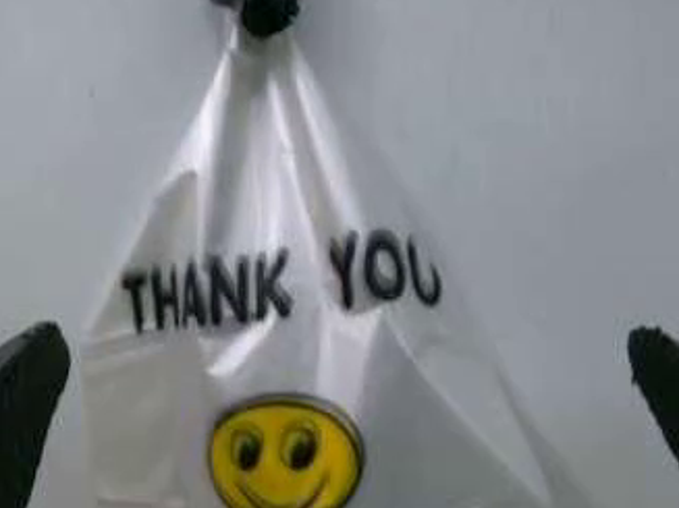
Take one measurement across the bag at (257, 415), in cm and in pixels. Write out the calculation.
True span ≈ 29.3 cm
Edges: (90, 430), (508, 393)
Apparent span = √((508 − 90)² + (430 − 393)²) = 420 px
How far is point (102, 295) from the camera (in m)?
0.489
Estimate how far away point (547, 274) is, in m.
0.415
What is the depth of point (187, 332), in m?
0.450
